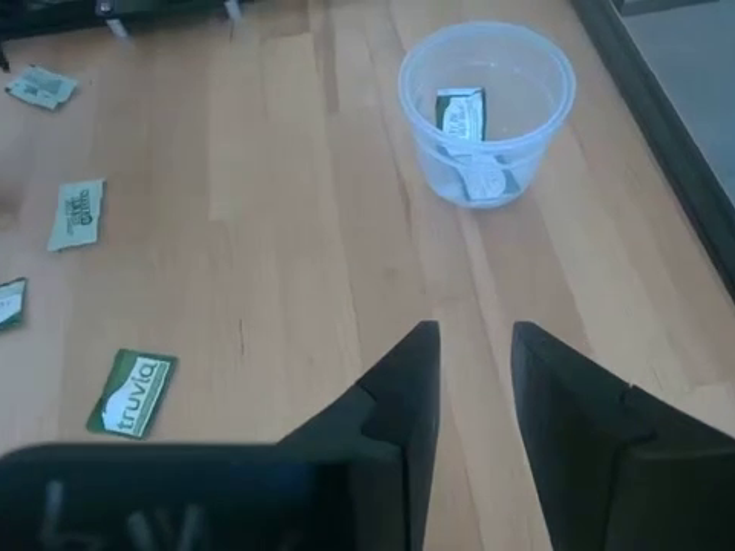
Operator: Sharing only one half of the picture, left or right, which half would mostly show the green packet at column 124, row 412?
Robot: left
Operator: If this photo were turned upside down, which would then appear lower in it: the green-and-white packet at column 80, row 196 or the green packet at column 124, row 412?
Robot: the green-and-white packet
